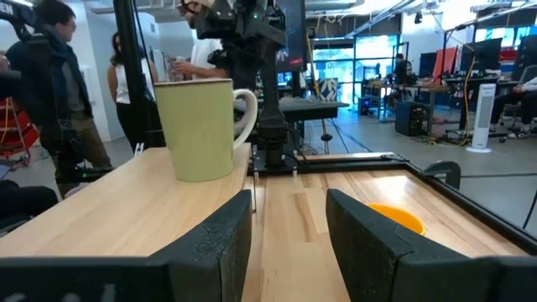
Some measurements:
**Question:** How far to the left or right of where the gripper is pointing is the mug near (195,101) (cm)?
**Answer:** left: 8.6 cm

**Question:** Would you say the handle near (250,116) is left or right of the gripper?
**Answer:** left

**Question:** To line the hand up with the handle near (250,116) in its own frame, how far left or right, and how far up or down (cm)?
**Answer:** left: 3.4 cm, down: 3.0 cm

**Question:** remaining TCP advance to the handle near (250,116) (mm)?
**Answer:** 284 mm

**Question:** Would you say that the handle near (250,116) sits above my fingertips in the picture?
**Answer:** yes

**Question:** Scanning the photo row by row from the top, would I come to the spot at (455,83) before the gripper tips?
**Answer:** yes

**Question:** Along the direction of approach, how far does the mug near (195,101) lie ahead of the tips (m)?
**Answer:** 0.189 m

